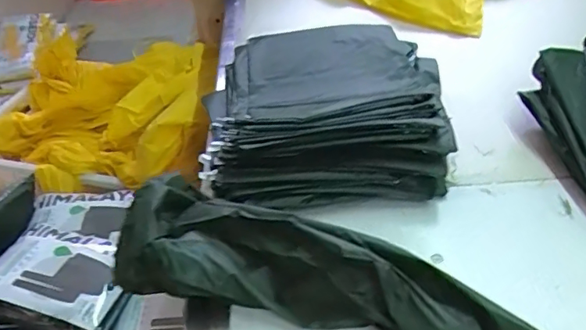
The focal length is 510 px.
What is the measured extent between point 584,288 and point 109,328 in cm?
78.3

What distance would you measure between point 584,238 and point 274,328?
0.379 meters

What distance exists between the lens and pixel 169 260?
1.761ft

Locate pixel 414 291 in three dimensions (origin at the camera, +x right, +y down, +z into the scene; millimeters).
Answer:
(112, 116, 469)

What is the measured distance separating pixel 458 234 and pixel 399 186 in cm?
9.3

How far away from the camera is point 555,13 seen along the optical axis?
1.337 m

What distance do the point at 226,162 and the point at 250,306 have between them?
0.205 m

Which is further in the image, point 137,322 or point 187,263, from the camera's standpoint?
point 137,322

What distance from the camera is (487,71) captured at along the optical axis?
1045mm

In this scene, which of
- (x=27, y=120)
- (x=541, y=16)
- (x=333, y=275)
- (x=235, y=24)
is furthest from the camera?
(x=27, y=120)

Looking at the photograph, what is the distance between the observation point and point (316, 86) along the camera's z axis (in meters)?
0.832

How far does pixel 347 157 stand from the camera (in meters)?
0.658

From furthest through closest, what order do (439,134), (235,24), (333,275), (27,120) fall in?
1. (27,120)
2. (235,24)
3. (439,134)
4. (333,275)

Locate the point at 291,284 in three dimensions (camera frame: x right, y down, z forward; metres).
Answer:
(-0.001, 0.121, 0.520)

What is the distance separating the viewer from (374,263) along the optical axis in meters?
0.481

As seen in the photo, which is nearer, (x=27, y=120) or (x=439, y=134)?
(x=439, y=134)

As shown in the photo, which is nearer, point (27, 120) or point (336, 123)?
point (336, 123)

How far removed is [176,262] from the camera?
1.737 feet

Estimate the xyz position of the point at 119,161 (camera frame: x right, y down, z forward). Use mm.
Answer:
(-457, -9, 1340)

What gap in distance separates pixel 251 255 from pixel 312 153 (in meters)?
0.174

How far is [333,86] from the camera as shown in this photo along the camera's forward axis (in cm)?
82.8

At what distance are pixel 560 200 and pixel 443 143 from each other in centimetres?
16.5

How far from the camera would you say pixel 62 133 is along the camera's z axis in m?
1.543
